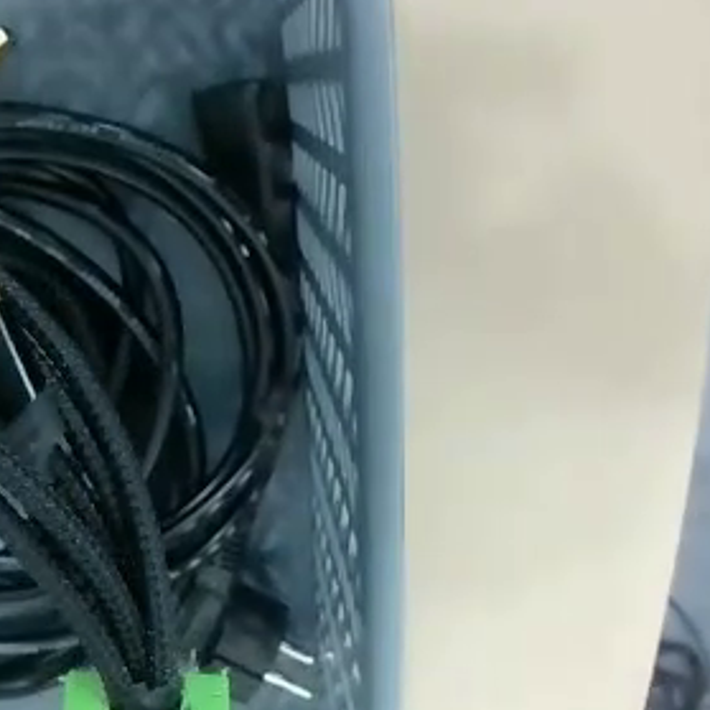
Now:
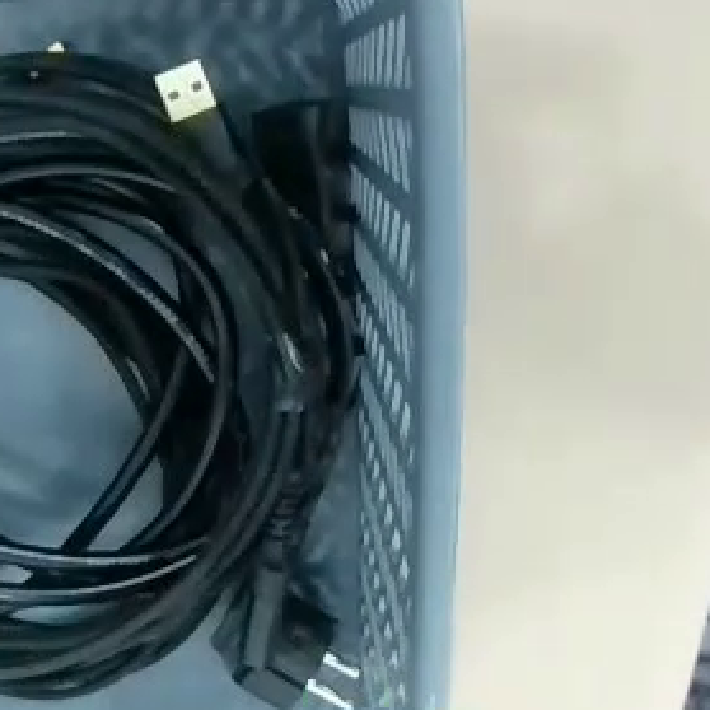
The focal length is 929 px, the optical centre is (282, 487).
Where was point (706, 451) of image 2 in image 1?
[661, 426]
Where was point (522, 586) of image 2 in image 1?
[479, 568]
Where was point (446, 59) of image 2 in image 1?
[376, 16]
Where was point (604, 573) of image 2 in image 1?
[562, 553]
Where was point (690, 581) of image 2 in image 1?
[650, 558]
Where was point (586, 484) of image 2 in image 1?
[540, 462]
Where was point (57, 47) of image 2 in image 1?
out of view
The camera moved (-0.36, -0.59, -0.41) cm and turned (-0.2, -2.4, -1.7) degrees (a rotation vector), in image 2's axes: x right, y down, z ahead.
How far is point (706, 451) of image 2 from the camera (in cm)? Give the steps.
In image 1: (661, 426)
Lens distortion: too large to triangulate
Depth: about 30.0 cm
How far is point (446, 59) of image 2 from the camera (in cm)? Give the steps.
In image 1: (376, 16)
Lens distortion: too large to triangulate
Depth: about 13.5 cm
